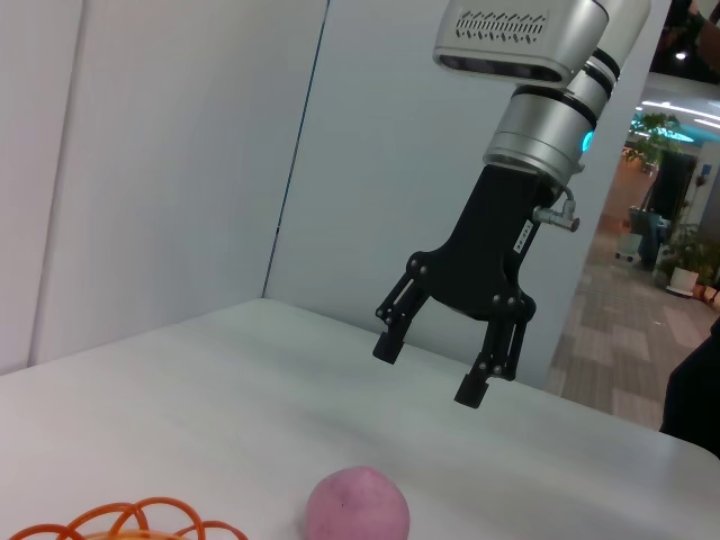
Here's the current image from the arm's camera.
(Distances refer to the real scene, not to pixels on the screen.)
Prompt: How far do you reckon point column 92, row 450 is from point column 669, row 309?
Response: 583.7 centimeters

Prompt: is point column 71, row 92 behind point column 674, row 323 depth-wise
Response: no

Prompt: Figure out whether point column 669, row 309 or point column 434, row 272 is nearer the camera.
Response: point column 434, row 272

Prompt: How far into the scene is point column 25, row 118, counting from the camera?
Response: 48.9 centimeters

